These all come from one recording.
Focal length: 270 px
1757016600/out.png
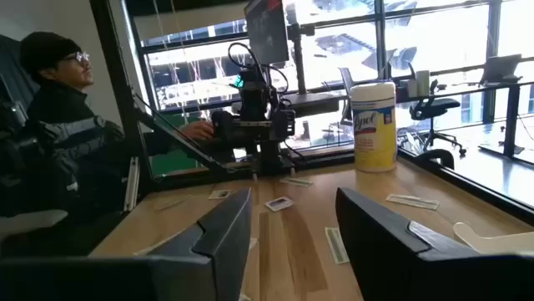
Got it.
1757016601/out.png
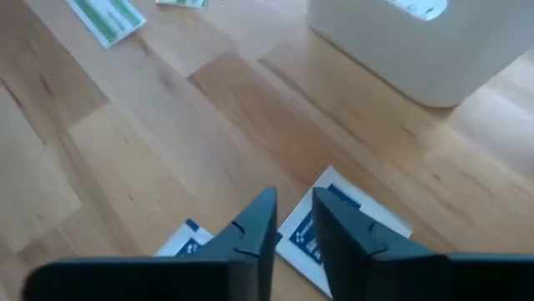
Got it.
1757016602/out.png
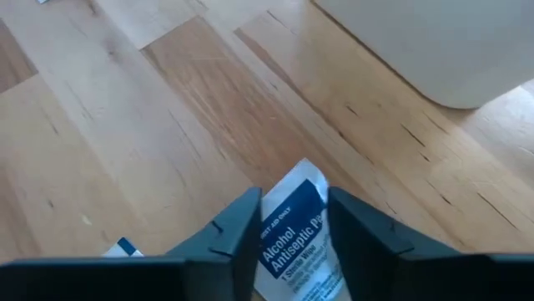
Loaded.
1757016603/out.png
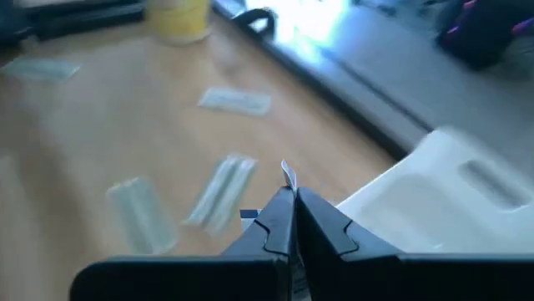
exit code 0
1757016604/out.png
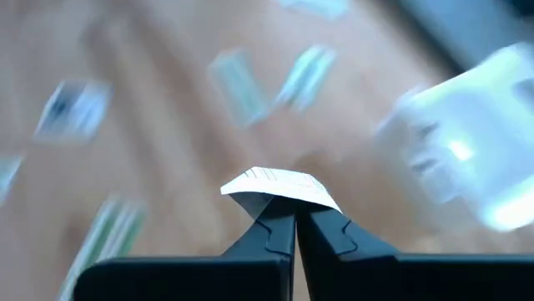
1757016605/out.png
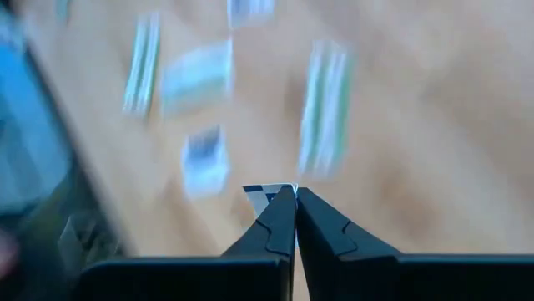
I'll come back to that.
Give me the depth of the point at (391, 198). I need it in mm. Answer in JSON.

{"answer_mm": 204}

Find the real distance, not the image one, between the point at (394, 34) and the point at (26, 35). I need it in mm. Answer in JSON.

{"answer_mm": 490}

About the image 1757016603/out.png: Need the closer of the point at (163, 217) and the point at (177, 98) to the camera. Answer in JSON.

{"answer": "point at (163, 217)"}

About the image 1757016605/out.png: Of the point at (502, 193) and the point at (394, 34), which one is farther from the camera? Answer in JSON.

{"answer": "point at (394, 34)"}

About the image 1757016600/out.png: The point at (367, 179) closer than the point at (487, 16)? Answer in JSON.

{"answer": true}

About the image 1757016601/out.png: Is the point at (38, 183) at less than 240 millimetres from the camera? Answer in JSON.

{"answer": true}

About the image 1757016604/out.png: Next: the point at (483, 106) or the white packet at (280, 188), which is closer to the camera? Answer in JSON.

{"answer": "white packet at (280, 188)"}

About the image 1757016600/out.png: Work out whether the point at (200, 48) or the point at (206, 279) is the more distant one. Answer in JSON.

{"answer": "point at (200, 48)"}

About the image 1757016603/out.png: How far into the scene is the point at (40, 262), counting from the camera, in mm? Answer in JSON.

{"answer_mm": 223}

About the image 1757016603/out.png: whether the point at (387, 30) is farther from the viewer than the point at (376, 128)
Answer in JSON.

{"answer": true}

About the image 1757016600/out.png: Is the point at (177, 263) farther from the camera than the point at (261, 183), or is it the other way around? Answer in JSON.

{"answer": "point at (261, 183)"}

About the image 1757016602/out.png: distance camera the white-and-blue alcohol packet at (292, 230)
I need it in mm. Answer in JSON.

{"answer_mm": 92}

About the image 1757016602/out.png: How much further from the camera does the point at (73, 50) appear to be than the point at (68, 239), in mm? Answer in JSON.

{"answer_mm": 22}

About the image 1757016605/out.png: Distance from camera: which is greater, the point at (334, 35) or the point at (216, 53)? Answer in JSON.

{"answer": "point at (216, 53)"}

